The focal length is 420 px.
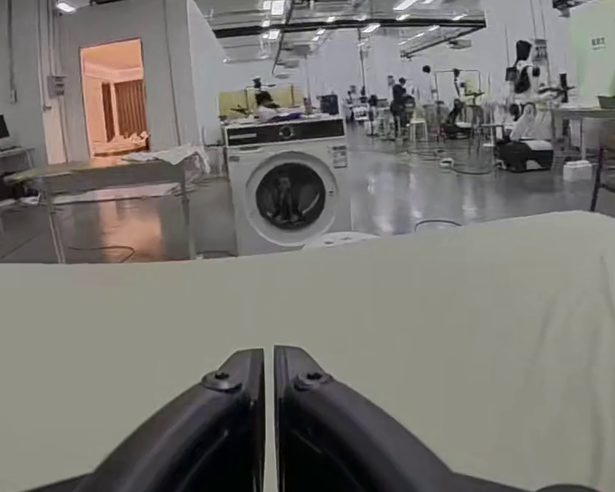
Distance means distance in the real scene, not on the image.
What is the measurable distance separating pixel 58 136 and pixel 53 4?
225.5 cm

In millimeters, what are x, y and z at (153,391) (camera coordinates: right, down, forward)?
(-188, 188, 486)

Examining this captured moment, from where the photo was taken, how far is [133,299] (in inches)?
29.35

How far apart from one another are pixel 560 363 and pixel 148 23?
7.041 meters

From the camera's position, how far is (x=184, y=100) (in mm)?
6212

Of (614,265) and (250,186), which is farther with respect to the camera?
(250,186)

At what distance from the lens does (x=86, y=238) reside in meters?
3.186

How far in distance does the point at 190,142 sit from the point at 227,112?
1094mm

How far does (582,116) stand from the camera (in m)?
3.939

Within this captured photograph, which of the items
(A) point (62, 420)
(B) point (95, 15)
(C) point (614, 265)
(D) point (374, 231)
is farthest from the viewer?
(B) point (95, 15)

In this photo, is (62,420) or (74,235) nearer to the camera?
(62,420)

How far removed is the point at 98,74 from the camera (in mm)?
6053

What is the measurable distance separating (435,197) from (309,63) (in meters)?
4.796

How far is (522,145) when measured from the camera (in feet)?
13.930

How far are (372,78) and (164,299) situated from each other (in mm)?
7673

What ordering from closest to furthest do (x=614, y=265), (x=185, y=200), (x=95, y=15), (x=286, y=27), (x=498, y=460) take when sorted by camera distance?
(x=498, y=460) < (x=614, y=265) < (x=185, y=200) < (x=95, y=15) < (x=286, y=27)

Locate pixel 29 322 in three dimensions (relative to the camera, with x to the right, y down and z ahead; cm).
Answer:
(-48.9, 15.6, 63.7)

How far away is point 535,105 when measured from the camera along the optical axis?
13.740 ft

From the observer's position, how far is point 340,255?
2.986 ft

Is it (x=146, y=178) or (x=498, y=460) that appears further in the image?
(x=146, y=178)

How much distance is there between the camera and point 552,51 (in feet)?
19.036

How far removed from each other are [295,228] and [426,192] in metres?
2.301

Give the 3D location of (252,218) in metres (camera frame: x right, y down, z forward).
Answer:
(-0.266, -0.131, 2.008)
